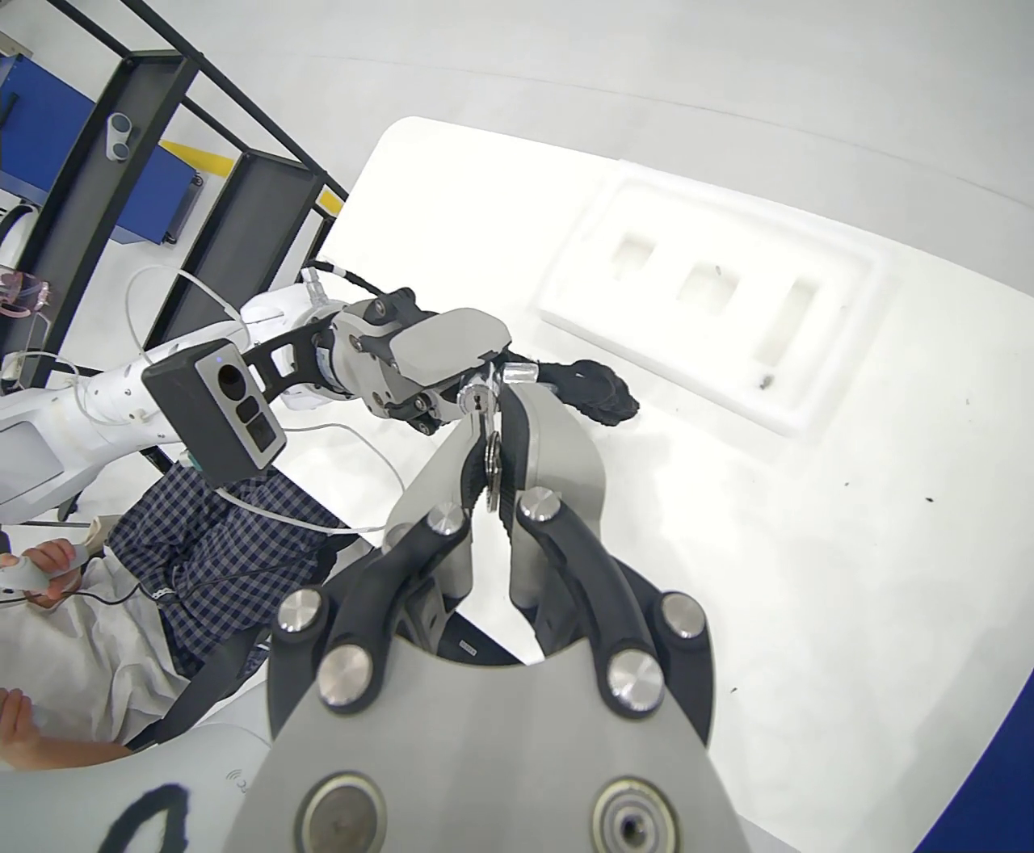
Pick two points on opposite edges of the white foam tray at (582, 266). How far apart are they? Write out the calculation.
Actual span ≈ 22.1 cm
Edges: (671, 381), (757, 199)
Apparent span = √((757 - 671)² + (381 - 199)²) = 201 px
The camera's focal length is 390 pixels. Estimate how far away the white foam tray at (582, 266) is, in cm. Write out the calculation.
Depth = focal length · actual span / apparent span = 390 · 22.1 / 201 = 42.9 cm
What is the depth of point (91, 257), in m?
0.668
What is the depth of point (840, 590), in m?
0.355
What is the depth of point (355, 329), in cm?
22.5
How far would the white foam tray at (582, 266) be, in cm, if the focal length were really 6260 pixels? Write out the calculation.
Depth = focal length · actual span / apparent span = 6260 · 22.1 / 201 = 688.3 cm
